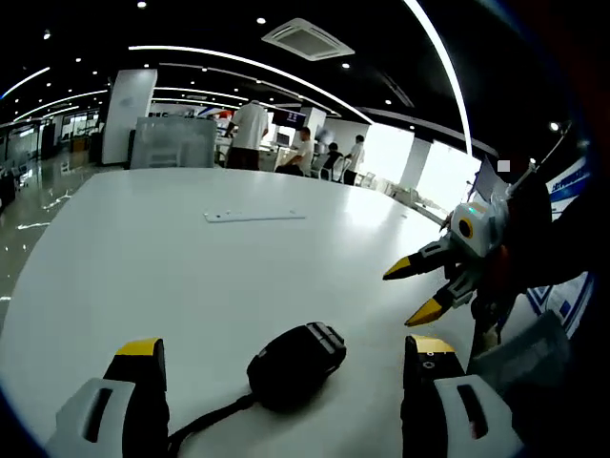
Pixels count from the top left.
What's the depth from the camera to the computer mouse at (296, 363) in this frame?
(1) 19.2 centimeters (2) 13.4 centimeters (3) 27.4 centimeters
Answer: (2) 13.4 centimeters
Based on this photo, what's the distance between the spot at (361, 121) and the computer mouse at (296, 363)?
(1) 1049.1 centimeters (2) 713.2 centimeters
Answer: (2) 713.2 centimeters
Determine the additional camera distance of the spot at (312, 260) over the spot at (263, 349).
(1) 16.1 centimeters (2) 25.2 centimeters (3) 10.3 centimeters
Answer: (2) 25.2 centimeters
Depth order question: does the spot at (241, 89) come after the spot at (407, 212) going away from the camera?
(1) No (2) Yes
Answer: (2) Yes
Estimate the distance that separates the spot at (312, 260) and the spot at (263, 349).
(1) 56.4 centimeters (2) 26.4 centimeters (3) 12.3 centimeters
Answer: (2) 26.4 centimeters
